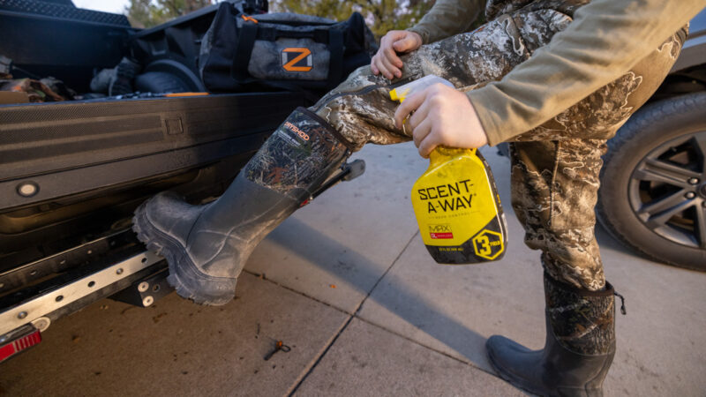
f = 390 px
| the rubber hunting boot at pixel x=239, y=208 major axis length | 40.3 centimetres |
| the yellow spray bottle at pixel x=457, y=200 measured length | 26.4 centimetres |
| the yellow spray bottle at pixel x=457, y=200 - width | 11.7 centimetres |
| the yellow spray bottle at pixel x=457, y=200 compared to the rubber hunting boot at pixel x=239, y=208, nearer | The yellow spray bottle |
